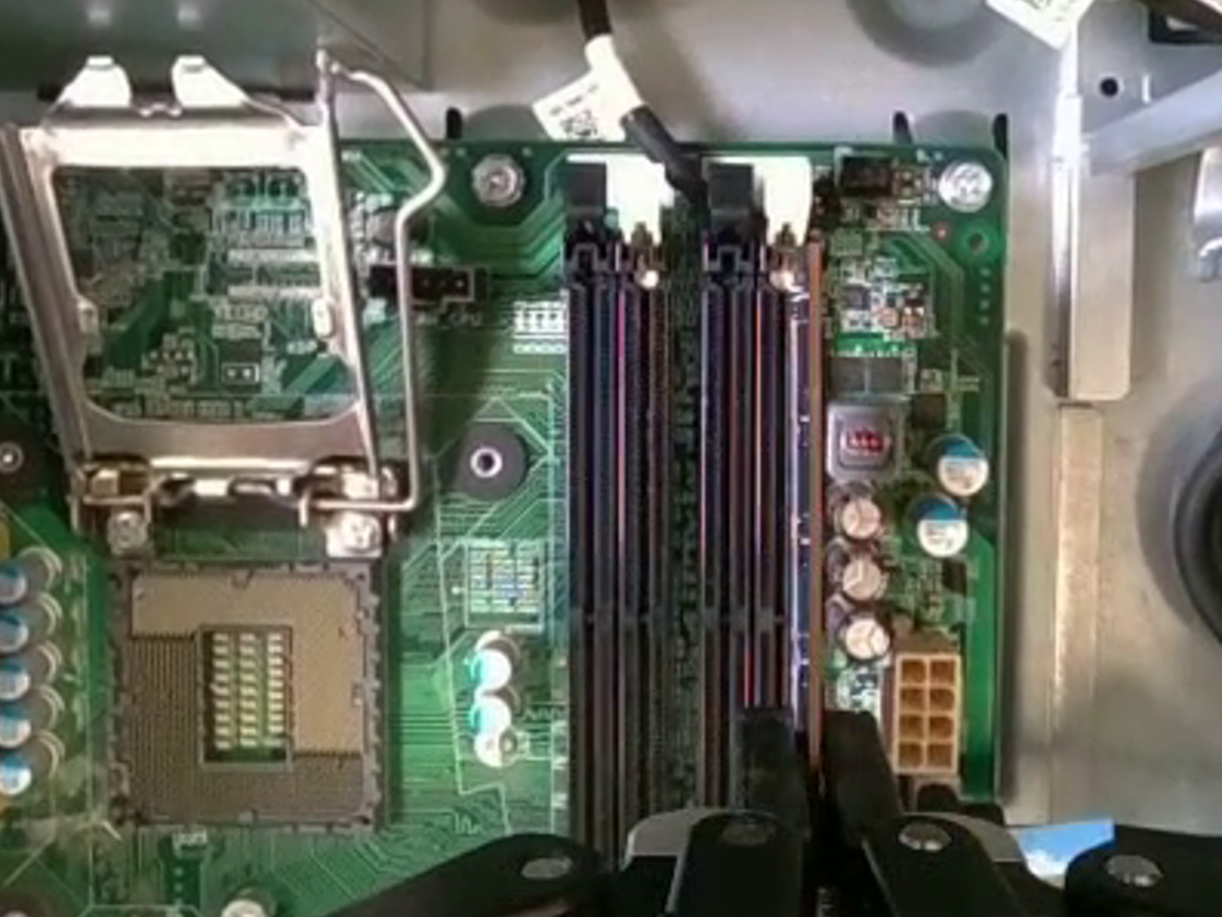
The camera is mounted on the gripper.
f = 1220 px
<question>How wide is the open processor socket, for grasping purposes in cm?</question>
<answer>approx. 3.9cm</answer>
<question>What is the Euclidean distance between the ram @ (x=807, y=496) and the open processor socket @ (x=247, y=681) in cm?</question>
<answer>approx. 9.2cm</answer>
